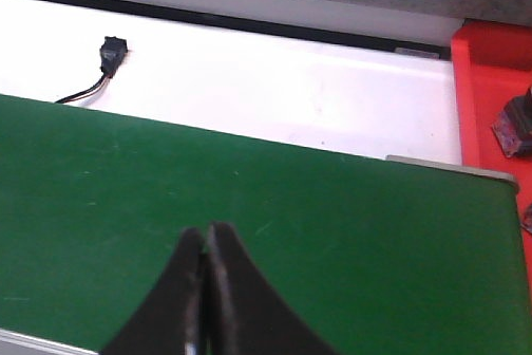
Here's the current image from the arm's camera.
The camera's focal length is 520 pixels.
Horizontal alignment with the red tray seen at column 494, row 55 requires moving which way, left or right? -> It's right for the red tray seen at column 494, row 55.
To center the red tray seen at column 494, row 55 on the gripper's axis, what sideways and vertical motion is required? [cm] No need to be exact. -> You'd move 25 centimetres right and 3 centimetres down.
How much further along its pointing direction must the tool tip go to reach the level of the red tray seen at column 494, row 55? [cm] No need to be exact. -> 35 centimetres or so.
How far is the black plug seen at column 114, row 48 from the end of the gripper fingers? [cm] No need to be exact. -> 38 centimetres in a straight line.
